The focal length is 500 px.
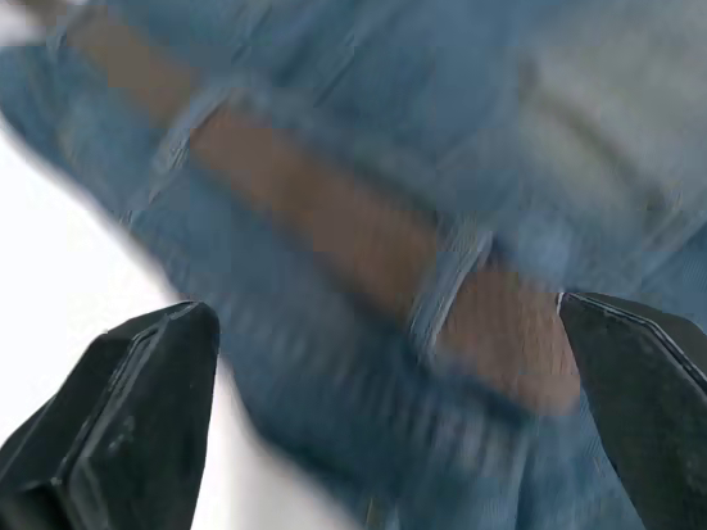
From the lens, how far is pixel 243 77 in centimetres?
23.3

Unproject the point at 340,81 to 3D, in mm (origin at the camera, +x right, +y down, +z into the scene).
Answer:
(-6, -80, 221)

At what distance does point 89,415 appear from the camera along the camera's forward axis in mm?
61

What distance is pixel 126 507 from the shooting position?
0.062 m

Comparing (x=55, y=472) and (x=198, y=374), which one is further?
(x=198, y=374)

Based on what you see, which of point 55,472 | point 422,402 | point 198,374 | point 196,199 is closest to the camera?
point 55,472

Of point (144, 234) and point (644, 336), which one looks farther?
point (144, 234)

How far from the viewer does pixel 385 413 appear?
6.39 inches

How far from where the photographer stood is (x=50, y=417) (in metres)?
0.061

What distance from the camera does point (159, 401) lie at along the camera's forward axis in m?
0.072

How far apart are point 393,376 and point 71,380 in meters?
0.113

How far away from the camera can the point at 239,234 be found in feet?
0.675

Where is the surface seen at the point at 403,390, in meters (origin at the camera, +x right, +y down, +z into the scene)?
(0.016, 0.041, 0.162)

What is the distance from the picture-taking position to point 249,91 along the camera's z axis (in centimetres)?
22.7

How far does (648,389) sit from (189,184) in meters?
0.195

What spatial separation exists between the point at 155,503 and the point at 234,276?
0.137 metres

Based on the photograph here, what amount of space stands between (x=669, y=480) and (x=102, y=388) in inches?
3.06

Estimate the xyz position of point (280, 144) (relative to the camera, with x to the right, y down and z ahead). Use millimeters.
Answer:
(-31, -50, 211)

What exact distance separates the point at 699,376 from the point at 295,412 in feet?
0.435

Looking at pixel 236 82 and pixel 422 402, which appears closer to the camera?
pixel 422 402

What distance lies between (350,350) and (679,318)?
112mm

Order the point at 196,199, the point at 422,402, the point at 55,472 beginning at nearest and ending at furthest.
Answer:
1. the point at 55,472
2. the point at 422,402
3. the point at 196,199

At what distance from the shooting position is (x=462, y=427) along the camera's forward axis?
0.150 meters
